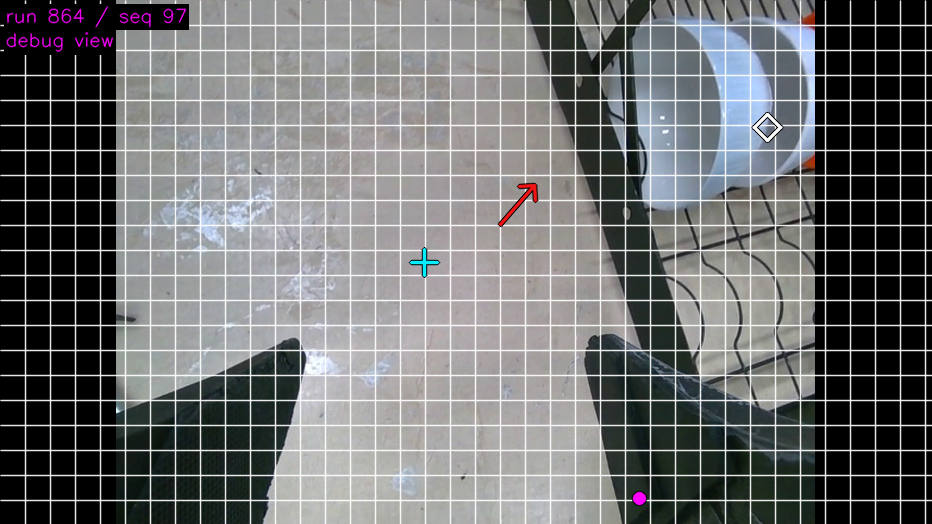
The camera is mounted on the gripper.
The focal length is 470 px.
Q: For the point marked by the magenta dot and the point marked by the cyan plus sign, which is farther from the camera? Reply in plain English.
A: The point marked by the cyan plus sign sits farther back.
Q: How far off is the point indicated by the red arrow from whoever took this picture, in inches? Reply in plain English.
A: Around 13.7in.
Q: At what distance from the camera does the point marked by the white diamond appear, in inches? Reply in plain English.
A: About 10.3in from the camera.
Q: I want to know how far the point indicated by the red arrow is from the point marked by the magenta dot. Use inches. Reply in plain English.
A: I'd say 10.3in.
